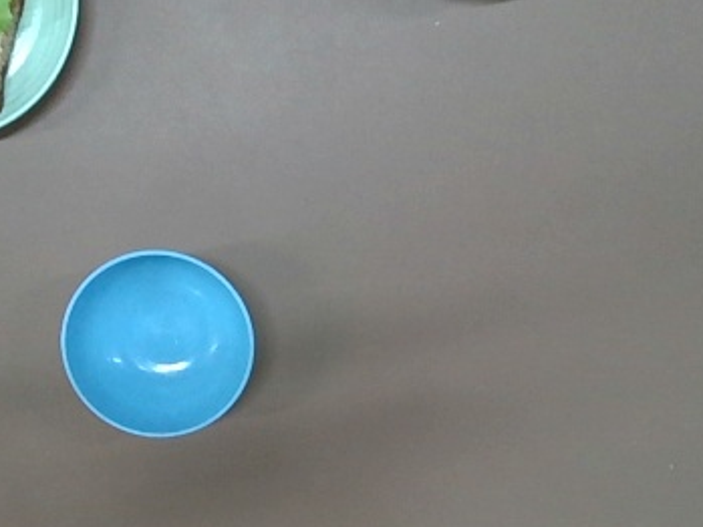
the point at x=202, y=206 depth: 22.9 inches.
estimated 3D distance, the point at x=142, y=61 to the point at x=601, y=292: 15.4 inches.
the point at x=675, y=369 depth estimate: 25.3 inches.
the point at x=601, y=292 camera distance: 24.7 inches.
